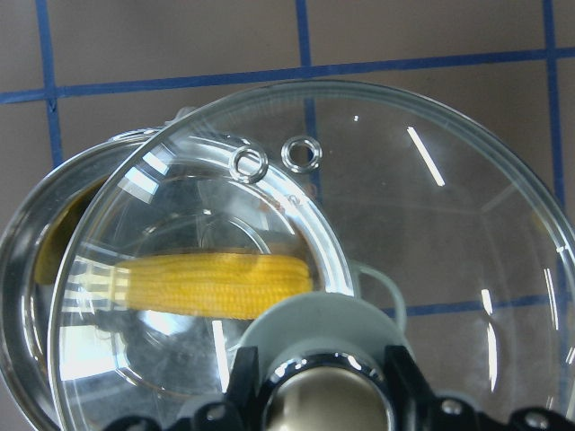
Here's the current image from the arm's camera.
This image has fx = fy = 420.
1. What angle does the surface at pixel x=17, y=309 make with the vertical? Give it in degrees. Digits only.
63
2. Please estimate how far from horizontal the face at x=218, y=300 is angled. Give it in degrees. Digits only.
9
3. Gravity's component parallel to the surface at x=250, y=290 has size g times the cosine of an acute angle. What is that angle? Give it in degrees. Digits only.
63
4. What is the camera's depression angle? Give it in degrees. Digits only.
86
